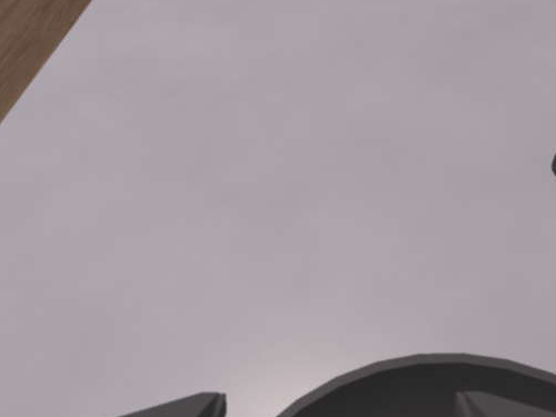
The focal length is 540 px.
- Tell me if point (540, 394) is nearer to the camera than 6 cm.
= nope
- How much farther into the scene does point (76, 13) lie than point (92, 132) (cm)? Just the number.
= 171.7
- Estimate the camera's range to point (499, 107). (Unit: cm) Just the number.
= 27.0
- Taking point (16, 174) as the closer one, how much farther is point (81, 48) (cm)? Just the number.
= 6.7
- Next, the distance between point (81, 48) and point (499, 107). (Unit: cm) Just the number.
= 25.5
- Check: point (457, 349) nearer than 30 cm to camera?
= yep
